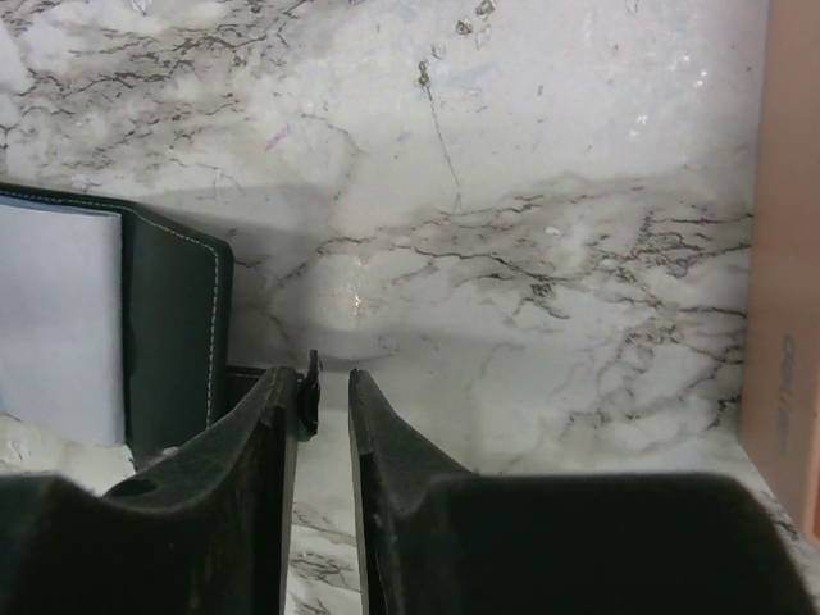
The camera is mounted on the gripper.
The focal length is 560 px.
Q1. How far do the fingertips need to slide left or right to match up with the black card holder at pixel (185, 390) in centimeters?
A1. Left by 5.0 cm.

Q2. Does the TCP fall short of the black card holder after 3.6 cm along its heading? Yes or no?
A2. No.

